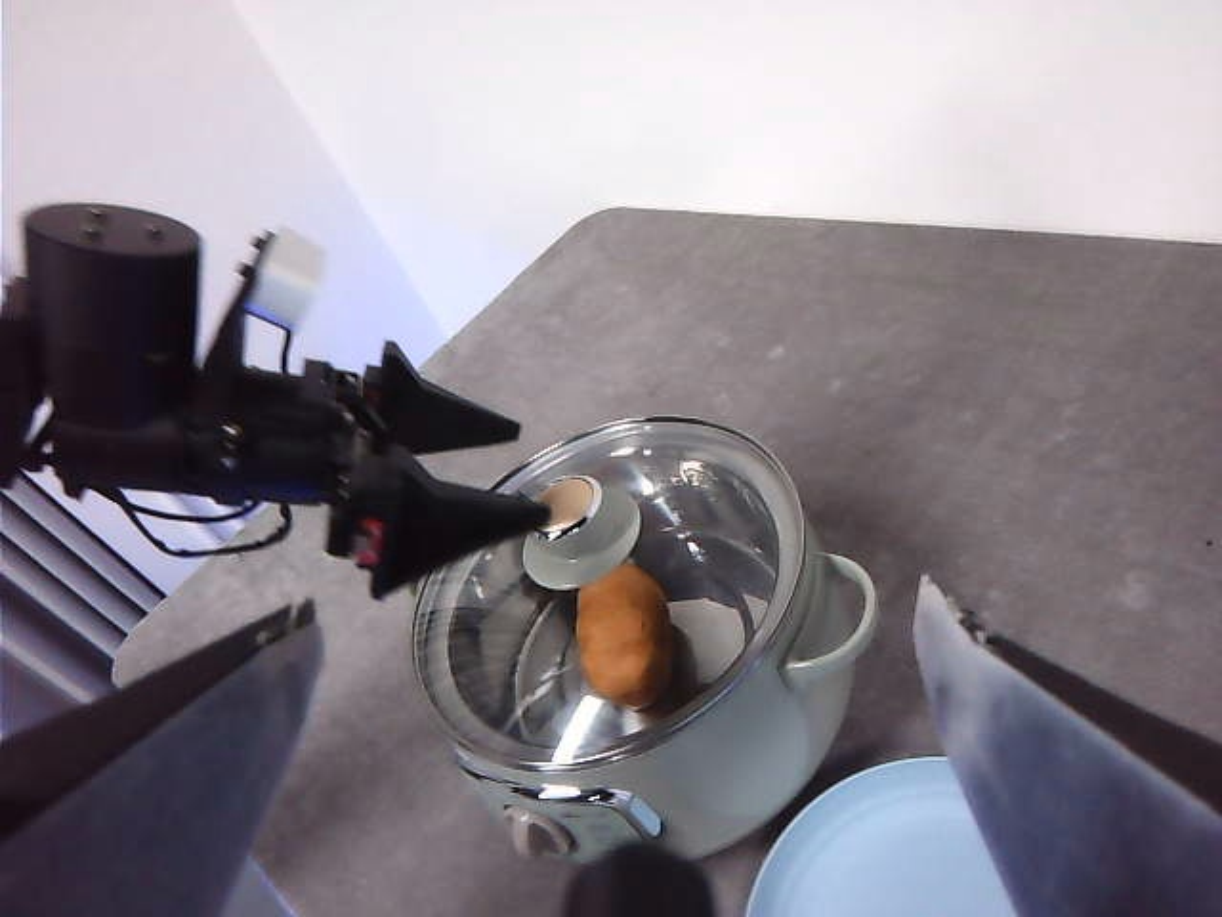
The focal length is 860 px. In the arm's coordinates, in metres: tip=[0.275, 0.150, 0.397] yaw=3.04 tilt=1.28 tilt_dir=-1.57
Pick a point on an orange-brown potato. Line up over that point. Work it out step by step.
Orange-brown potato: at (625, 640)
Going straight down, the gripper lands: below the image
Offset right in the image: about -0.088 m
Offset up in the image: about 0.227 m
Image right, in the arm's axes = (cos(yaw), sin(yaw)) = (cos(3.04), sin(3.04)) = (-0.995, 0.101)
Image up, in the arm's axes = (-sin(yaw), cos(yaw)) = (-0.101, -0.995)
Move = offset right * image right + offset up * image up = -0.088 * (-0.995, 0.101) + 0.227 * (-0.101, -0.995) = (0.065, -0.235) m
New position = tip + move = (0.275, 0.150) + (0.065, -0.235) = (0.340, -0.085) m
Distance to move = sqrt(0.065^2 + (-0.235)^2) = 0.244 m
Already lined up (within 0.02 m)? 0.244 >= 0.02, so no
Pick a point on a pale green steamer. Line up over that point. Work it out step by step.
Pale green steamer: at (745, 755)
Going straight down, the gripper lands: below the image
Offset right in the image: about -0.029 m
Offset up in the image: about 0.154 m
Image right, in the arm's axes = (cos(yaw), sin(yaw)) = (cos(3.04), sin(3.04)) = (-0.995, 0.101)
Image up, in the arm's axes = (-sin(yaw), cos(yaw)) = (-0.101, -0.995)
Move = offset right * image right + offset up * image up = -0.029 * (-0.995, 0.101) + 0.154 * (-0.101, -0.995) = (0.013, -0.156) m
New position = tip + move = (0.275, 0.150) + (0.013, -0.156) = (0.288, -0.006) m
Distance to move = sqrt(0.013^2 + (-0.156)^2) = 0.157 m
Already lined up (within 0.02 m)? 0.157 >= 0.02, so no
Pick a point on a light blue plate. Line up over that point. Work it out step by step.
Light blue plate: at (860, 849)
Going straight down, the gripper lands: below the image
Offset right in the image: about 0.014 m
Offset up in the image: about 0.138 m
Image right, in the arm's axes = (cos(yaw), sin(yaw)) = (cos(3.04), sin(3.04)) = (-0.995, 0.101)
Image up, in the arm's axes = (-sin(yaw), cos(yaw)) = (-0.101, -0.995)
Move = offset right * image right + offset up * image up = 0.014 * (-0.995, 0.101) + 0.138 * (-0.101, -0.995) = (-0.028, -0.136) m
New position = tip + move = (0.275, 0.150) + (-0.028, -0.136) = (0.247, 0.014) m
Distance to move = sqrt((-0.028)^2 + (-0.136)^2) = 0.139 m
Already lined up (within 0.02 m)? 0.139 >= 0.02, so no
